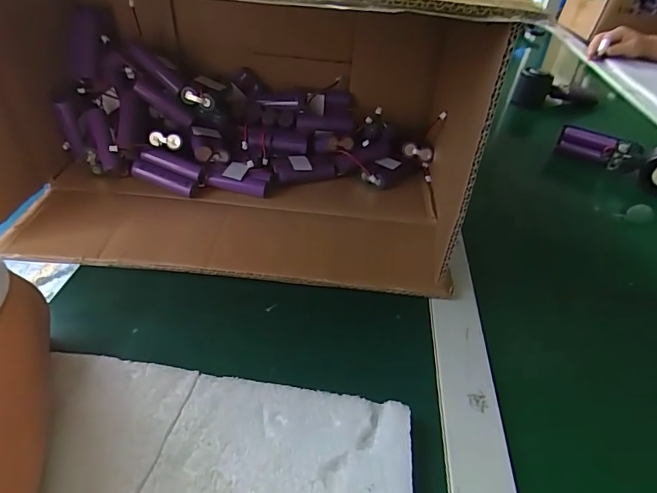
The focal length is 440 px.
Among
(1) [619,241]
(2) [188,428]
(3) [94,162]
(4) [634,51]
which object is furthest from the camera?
(4) [634,51]

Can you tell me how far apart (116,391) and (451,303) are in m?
0.26

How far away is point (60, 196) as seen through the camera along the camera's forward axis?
1.449ft

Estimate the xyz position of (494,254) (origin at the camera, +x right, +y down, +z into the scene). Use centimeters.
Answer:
(26.6, 1.3, 69.4)

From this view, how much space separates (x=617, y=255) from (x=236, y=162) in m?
0.52

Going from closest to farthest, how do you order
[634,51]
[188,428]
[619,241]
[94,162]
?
[188,428], [94,162], [619,241], [634,51]

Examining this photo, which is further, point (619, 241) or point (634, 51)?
point (634, 51)

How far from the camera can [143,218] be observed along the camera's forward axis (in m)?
0.42

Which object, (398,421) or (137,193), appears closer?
(398,421)

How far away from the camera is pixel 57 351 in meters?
0.30

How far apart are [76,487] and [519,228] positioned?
2.137ft

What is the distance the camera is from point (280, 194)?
46.9 cm

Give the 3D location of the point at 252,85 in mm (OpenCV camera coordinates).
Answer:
(-90, -190, 515)

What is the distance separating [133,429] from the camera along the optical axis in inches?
10.03

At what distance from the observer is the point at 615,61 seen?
1014 mm

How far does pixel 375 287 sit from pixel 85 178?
12.98 inches

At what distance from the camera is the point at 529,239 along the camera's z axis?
676 mm

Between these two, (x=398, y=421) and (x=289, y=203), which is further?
(x=289, y=203)

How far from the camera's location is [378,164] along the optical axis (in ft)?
1.65

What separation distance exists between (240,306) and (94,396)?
0.390 feet

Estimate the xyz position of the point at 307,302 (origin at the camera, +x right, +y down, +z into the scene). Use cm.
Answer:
(-1.7, 4.7, 36.1)

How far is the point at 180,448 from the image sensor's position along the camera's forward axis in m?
0.25

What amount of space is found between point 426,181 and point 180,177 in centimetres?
27.3
